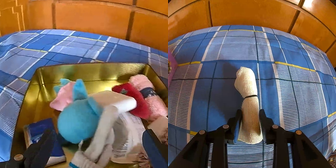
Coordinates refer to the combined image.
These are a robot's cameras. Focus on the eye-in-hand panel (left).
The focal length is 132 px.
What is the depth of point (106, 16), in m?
0.52
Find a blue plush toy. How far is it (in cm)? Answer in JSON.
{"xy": [76, 122], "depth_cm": 17.3}
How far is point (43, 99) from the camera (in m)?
0.28
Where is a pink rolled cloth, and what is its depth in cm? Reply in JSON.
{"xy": [151, 94], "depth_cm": 25.8}
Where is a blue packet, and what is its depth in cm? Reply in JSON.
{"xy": [39, 131], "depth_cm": 18.7}
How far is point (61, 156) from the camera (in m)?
0.17
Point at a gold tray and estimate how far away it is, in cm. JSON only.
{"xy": [99, 70], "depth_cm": 31.8}
